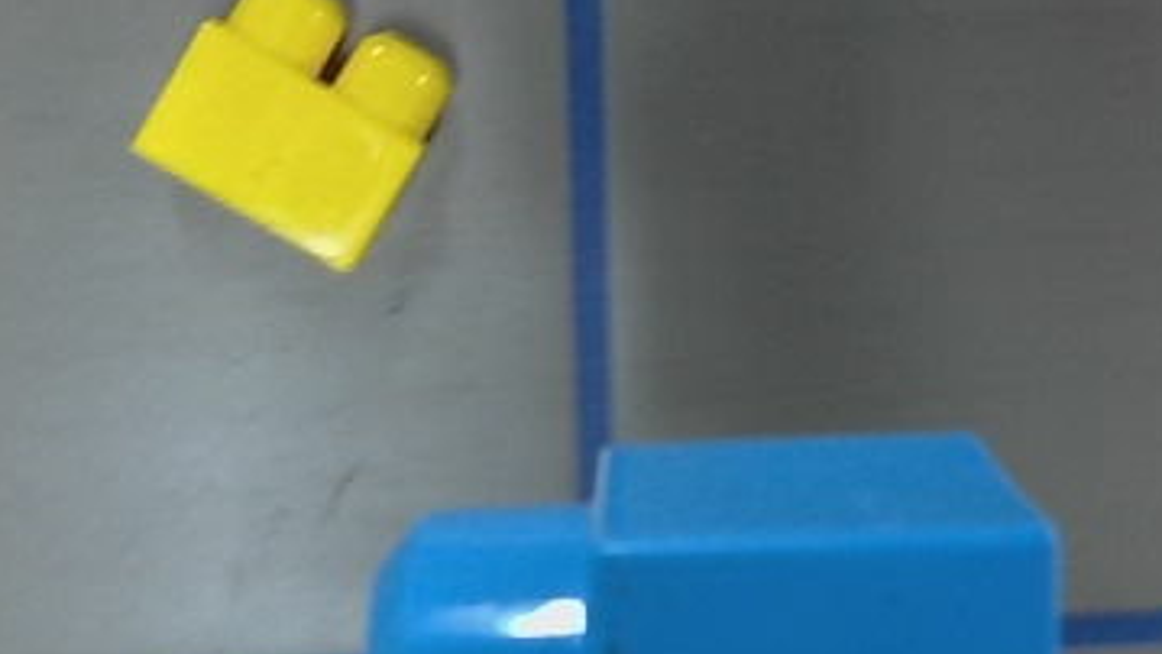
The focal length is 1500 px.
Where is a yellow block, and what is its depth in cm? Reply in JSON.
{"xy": [309, 157], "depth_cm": 37.7}
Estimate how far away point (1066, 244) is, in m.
0.418
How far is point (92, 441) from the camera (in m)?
0.410
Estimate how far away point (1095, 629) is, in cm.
42.7
